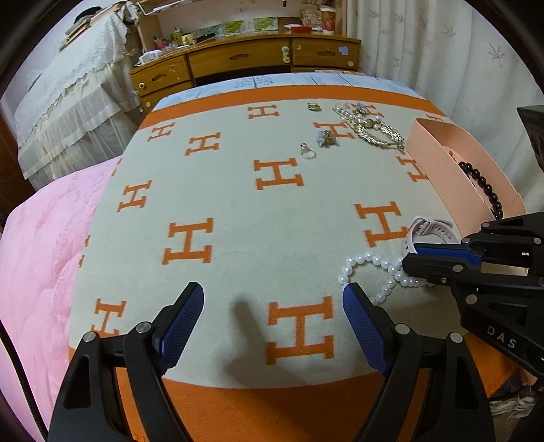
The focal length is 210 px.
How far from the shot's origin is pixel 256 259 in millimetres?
159

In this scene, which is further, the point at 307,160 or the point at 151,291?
the point at 307,160

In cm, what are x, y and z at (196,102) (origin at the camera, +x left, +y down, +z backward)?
(14.7, -25.4, -33.9)

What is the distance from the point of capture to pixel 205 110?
310mm

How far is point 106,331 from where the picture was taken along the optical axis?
130 millimetres

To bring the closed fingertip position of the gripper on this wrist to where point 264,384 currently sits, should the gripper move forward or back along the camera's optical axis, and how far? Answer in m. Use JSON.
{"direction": "back", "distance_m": 0.020}

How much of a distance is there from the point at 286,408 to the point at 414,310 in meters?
0.117

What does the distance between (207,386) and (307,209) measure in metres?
0.163

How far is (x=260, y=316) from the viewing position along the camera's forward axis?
5.38 inches

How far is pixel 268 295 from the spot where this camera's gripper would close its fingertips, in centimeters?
1.8

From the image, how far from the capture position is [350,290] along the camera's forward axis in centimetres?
10.5

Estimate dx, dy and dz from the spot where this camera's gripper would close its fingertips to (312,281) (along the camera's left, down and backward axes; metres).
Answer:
(-0.031, 0.002, -0.016)

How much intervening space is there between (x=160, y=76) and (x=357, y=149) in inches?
42.56

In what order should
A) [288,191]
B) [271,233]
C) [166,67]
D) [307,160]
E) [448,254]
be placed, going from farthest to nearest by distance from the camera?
[166,67], [307,160], [288,191], [271,233], [448,254]

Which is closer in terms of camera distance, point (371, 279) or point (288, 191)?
point (371, 279)

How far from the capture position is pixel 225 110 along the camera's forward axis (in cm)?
29.9

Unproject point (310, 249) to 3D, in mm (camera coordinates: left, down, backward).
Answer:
(-31, 15, -160)

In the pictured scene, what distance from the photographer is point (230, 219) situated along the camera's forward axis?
0.181m

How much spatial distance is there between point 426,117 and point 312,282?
1.309 feet

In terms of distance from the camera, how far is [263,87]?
349 mm

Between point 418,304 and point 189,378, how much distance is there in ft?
0.588

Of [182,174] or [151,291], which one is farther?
[182,174]

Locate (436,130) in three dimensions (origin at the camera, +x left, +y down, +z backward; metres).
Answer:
(-0.236, -0.144, -0.201)

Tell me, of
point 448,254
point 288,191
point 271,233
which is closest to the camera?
point 448,254

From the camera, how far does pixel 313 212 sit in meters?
0.178

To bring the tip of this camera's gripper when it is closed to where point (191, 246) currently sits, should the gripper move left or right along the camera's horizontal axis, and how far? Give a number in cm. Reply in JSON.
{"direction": "left", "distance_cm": 6.7}

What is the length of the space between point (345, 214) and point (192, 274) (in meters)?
0.138
